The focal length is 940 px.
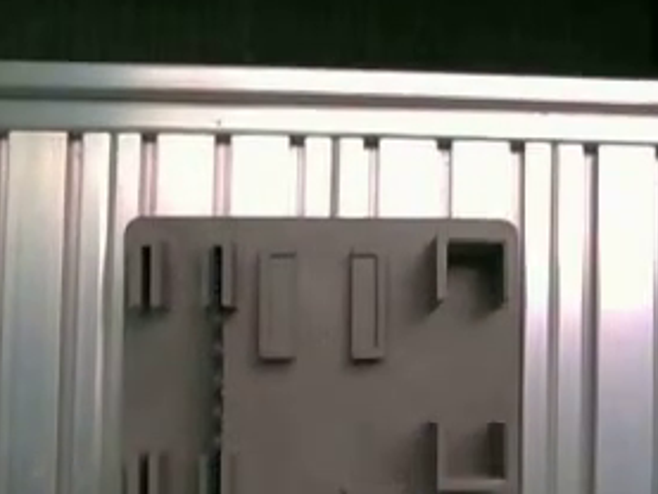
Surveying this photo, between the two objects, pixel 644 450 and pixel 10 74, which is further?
pixel 10 74

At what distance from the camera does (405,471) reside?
0.479 m

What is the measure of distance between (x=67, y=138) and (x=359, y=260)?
0.171 meters

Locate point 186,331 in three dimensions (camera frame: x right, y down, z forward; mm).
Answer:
(-74, 44, 491)

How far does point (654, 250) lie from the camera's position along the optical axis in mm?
504

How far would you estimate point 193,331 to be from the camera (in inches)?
19.31

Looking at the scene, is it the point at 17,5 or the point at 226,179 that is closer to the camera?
the point at 226,179

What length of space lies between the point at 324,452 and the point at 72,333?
0.482 ft

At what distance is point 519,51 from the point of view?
1.361 m

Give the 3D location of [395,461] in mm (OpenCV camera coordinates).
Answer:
(35, 112, 480)

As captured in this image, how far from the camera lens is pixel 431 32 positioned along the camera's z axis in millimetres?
1367

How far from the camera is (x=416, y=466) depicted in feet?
1.573

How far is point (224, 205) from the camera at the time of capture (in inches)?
20.09

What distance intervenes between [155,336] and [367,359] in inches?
4.36

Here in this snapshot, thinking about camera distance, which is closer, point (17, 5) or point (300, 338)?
point (300, 338)

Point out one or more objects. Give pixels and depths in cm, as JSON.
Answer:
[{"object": "fixture plate", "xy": [321, 421], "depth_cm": 48.3}]

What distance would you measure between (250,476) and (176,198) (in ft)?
0.499

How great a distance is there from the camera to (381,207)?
50.8cm
